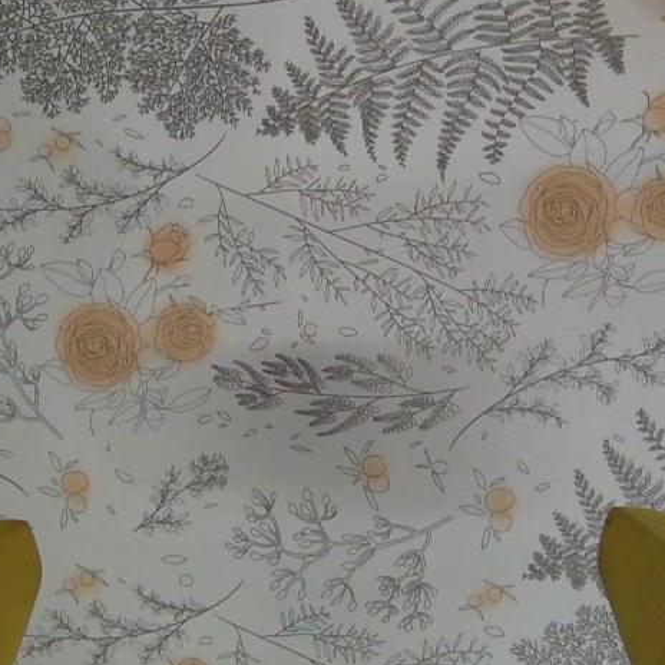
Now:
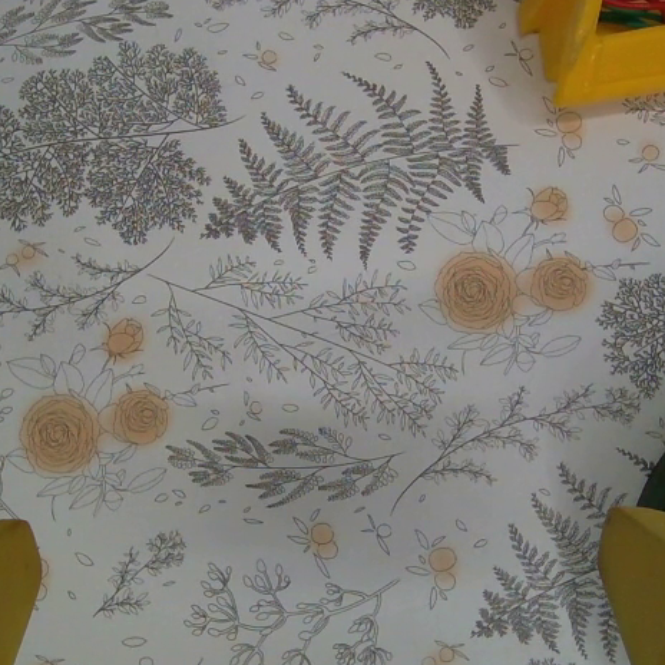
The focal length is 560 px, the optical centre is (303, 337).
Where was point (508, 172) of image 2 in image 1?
[621, 71]
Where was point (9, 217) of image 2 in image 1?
[40, 100]
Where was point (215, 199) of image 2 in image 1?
[275, 89]
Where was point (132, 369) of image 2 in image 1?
[176, 279]
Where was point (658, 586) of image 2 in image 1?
on the gripper
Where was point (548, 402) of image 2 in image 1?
[635, 342]
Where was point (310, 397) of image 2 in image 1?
[370, 321]
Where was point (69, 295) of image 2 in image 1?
[108, 195]
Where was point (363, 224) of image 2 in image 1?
[444, 126]
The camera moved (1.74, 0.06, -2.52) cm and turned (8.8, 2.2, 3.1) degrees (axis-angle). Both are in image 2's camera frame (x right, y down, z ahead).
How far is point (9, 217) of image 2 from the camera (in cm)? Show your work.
Match in image 1: (40, 100)
Lens distortion: small
Without the rotation = (40, 100) rotated by (-8.8, -2.2, -3.1) degrees = (17, 207)
Shift in y = 207 - 217 = -10 px
Pixels from centre = 207 - 337 = -130 px
Depth = (focal length * move down - pixels from centre * move ahead) / shift = (560 * 0.06 - (-130) * (-2.52)) / (-10) = (33.6 - 327.6) / (-10) = -294 / (-10) = 29.4 cm
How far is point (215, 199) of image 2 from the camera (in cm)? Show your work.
Match in image 1: (275, 89)
Lens distortion: small
Without the rotation = (275, 89) rotated by (-8.8, -2.2, -3.1) degrees = (245, 188)
Shift in x = 245 - 215 = 30 px
Pixels from centre = 245 - 303 = -58 px
Depth = (focal length * move right - pixels from centre * move ahead) / shift = (560 * 1.74 - (-58) * (-2.52)) / 30 = (974.4 - 146.16) / 30 = 828.24 / 30 = 27.6 cm
